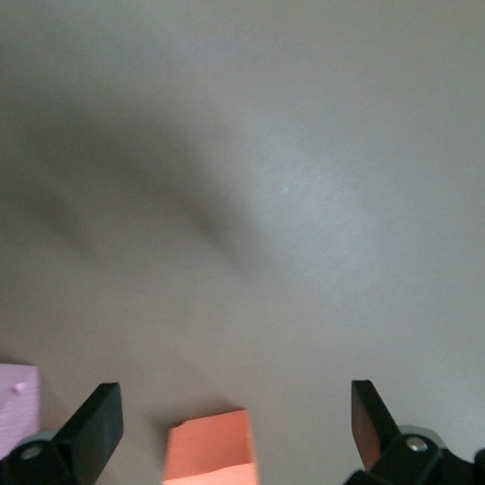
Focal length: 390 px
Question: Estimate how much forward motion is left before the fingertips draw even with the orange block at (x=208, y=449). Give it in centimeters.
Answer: Measured along the approach axis, the fingertips are short of the orange block at (x=208, y=449) by 11.0 centimeters.

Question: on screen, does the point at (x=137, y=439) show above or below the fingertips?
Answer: The point at (x=137, y=439) appears below the fingertips in the camera image.

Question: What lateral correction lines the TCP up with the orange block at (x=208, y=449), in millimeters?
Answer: The lateral move that lines the hand up with the orange block at (x=208, y=449) is 28 millimeters left.

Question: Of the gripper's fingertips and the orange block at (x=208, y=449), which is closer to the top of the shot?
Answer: The gripper's fingertips are closer to the top edge than the orange block at (x=208, y=449).

